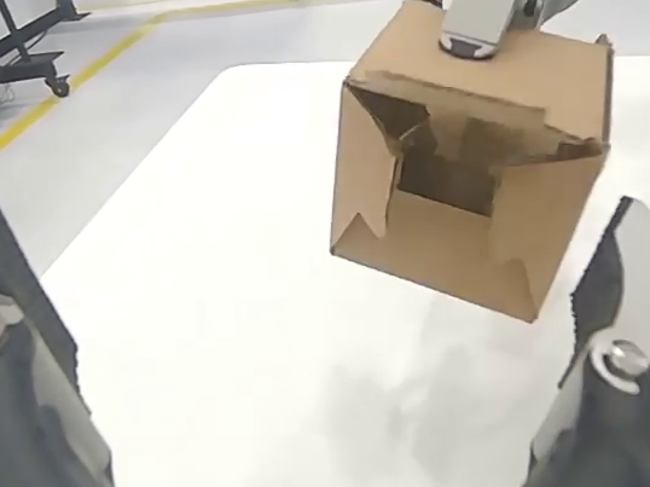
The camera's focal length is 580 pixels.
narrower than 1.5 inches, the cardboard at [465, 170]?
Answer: no
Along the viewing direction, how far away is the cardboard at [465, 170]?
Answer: Maybe 19.1 centimetres.
